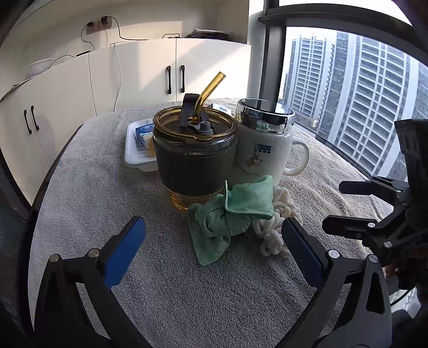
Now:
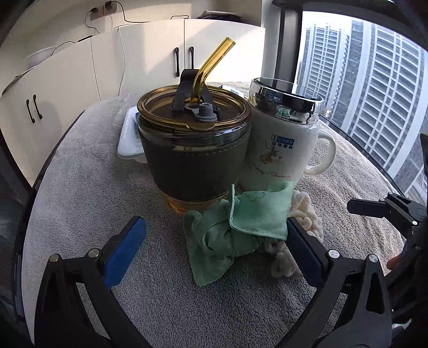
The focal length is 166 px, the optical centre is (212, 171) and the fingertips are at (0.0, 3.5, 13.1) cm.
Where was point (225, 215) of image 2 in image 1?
[221, 202]
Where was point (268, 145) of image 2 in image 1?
[251, 152]
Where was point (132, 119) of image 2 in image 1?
[133, 134]
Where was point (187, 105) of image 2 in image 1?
[189, 122]
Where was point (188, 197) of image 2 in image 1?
[191, 193]
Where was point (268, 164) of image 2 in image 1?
[252, 167]
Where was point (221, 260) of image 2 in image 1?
[219, 242]
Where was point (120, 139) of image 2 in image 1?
[125, 150]
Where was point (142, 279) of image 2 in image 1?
[154, 265]
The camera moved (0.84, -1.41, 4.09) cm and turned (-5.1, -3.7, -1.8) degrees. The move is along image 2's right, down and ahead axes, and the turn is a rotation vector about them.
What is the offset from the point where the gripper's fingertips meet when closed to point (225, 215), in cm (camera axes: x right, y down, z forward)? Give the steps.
Same point in image 1: (221, 202)
Lens distortion: small
Without the rotation = (221, 202) rotated by (5.1, 3.7, 1.8) degrees = (231, 187)
Parallax in y = 187 − 215 = -28 px
Pixels from centre = 187 − 171 = 16 px
Depth = (focal length × move down − pixels from centre × move ahead) / parallax = (166 × (-1.41) − 16 × 4.09) / (-28) = (-234.06 − 65.44) / (-28) = -299.5 / (-28) = 10.7 cm
Right of the camera ≈ 0.9 cm
Down from the camera ≈ 3.0 cm
Offset = (right, down, depth) − fingertips = (0.9, 3.0, 10.7) − (0.0, 3.5, 13.1) = (0.9, -0.5, -2.4) cm
Between the fingers? maybe
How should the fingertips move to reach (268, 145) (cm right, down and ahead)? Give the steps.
Same point in image 1: (251, 152)
Lens distortion: small
Without the rotation = (251, 152) rotated by (5.1, 3.7, 1.8) degrees = (264, 138)
Parallax in y = 138 − 145 = -7 px, too small to triangulate
Depth ≈ 13.7 cm
Right of the camera ≈ 4.9 cm
Down from the camera ≈ -2.2 cm
Offset = (right, down, depth) − fingertips = (4.9, -2.2, 13.7) − (0.0, 3.5, 13.1) = (4.9, -5.7, 0.6) cm
Between the fingers? no
